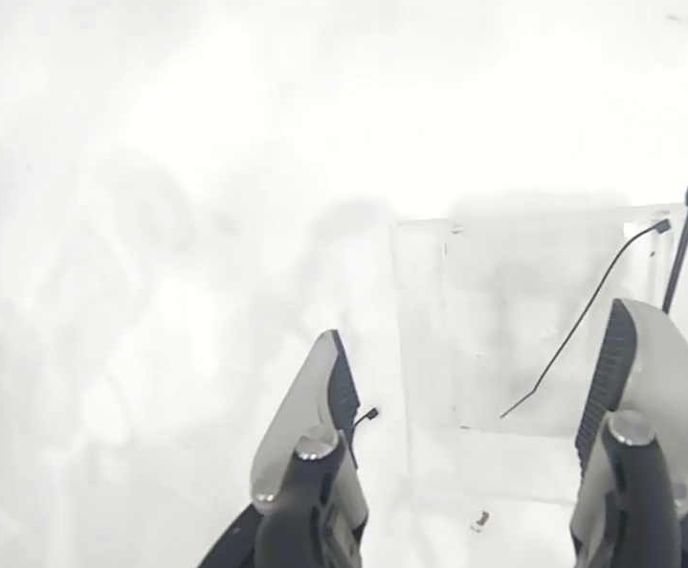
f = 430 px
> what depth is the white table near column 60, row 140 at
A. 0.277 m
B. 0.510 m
A
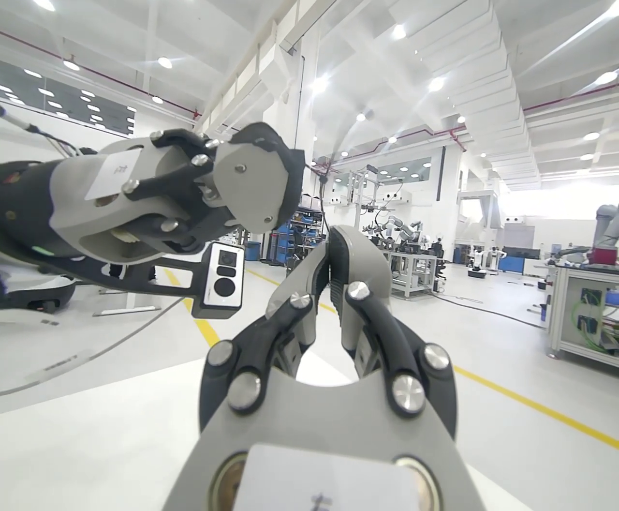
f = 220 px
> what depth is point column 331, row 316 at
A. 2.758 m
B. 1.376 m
A
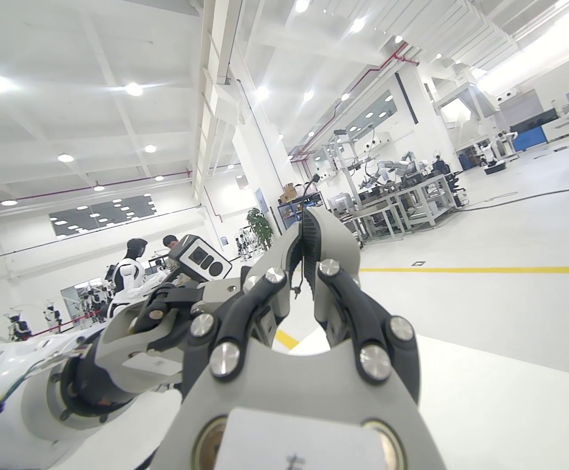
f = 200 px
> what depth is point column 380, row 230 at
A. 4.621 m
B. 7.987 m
A
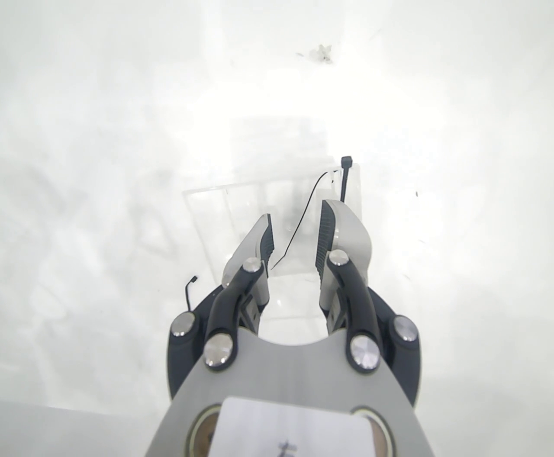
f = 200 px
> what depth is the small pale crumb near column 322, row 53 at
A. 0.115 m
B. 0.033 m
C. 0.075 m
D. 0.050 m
A
